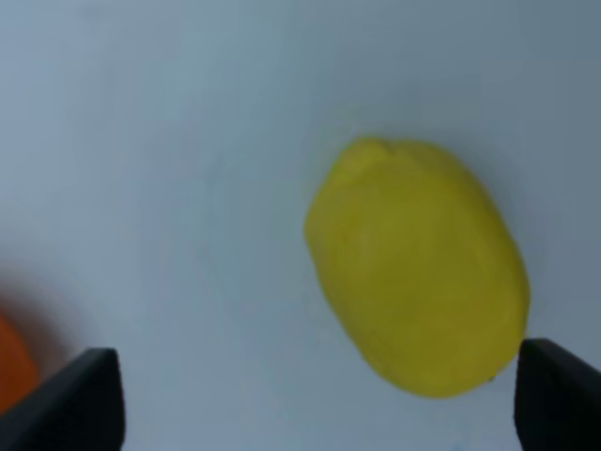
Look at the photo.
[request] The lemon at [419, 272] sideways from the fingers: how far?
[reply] Right by 2.9 cm.
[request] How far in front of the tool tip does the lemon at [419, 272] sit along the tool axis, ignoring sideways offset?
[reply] 4.3 cm.
